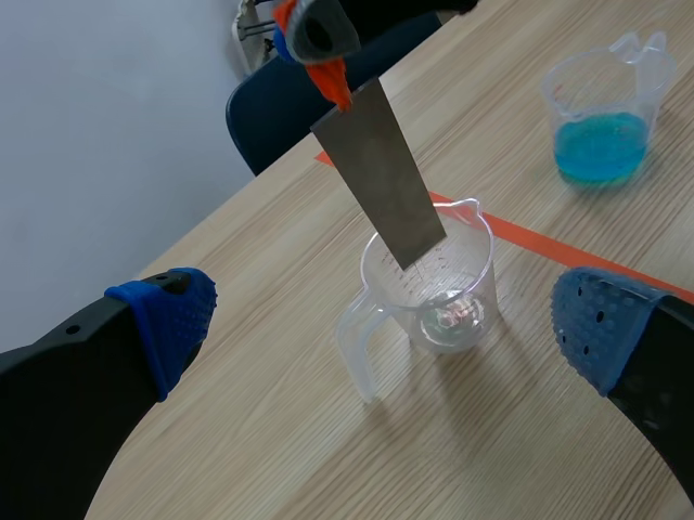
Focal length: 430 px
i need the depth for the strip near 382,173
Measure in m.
around 0.226 metres
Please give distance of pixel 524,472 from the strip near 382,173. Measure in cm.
around 20.4 centimetres
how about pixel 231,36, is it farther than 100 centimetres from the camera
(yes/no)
yes
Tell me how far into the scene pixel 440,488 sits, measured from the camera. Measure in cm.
around 27.6 centimetres
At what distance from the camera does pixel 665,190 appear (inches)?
around 13.9 inches
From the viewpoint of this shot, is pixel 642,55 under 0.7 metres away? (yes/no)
yes
